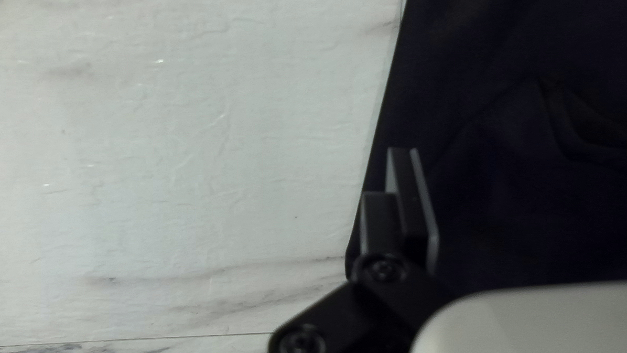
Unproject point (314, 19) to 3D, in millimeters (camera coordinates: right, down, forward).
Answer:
(0, -59, 207)

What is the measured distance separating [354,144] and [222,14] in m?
0.07

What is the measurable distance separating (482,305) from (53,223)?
0.719 ft

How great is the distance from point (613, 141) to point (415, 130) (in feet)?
0.27

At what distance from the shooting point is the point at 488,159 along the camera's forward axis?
0.23 meters

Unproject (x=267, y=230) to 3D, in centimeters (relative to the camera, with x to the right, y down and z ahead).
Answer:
(-2.1, 2.5, 25.5)

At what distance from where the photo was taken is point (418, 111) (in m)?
0.22

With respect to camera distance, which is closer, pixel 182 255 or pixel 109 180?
pixel 109 180

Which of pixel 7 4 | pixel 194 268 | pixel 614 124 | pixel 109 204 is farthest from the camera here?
pixel 194 268

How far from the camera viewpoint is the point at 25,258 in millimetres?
257

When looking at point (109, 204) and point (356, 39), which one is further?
point (109, 204)

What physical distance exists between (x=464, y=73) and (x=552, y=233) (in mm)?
87

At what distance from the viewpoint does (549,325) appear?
7.3 centimetres

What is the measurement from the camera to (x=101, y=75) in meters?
0.21

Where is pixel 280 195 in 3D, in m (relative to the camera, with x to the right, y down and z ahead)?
(-0.014, 0.009, 0.246)

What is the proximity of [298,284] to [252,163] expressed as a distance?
71mm

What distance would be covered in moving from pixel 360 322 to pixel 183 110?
14.6cm

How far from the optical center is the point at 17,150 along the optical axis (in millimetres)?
229

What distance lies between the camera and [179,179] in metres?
0.24

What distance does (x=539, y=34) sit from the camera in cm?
21.0

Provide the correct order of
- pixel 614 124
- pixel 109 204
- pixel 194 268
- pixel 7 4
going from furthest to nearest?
pixel 194 268
pixel 109 204
pixel 614 124
pixel 7 4

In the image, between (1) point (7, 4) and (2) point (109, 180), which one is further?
(2) point (109, 180)

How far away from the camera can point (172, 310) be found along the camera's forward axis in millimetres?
278
